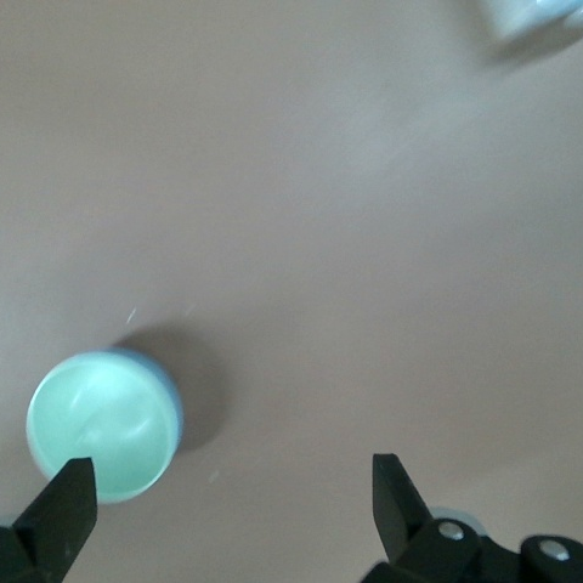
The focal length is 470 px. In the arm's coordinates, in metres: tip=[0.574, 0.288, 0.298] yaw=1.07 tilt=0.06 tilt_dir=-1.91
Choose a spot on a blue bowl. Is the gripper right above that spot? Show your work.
Blue bowl: at (171, 407)
Where the gripper would land: (272, 315)
Gap right in the picture ≈ -0.088 m
Gap up in the picture ≈ -0.073 m
Picture right, in the arm's axes = (cos(yaw), sin(yaw)) = (cos(1.07), sin(1.07)) = (0.480, 0.877)
Picture up, in the arm's axes = (-sin(yaw), cos(yaw)) = (-0.877, 0.480)
Move = gap right · picture right + gap up · picture up = -0.088 · (0.480, 0.877) + (-0.073) · (-0.877, 0.480) = (0.022, -0.112) m
Goal = tip + move = (0.574, 0.288) + (0.022, -0.112) = (0.596, 0.176) m
Length of the move = √(0.022² + (-0.112)²) = 0.114 m
Lined up (within 0.02 m)? 0.114 ≥ 0.02, so no
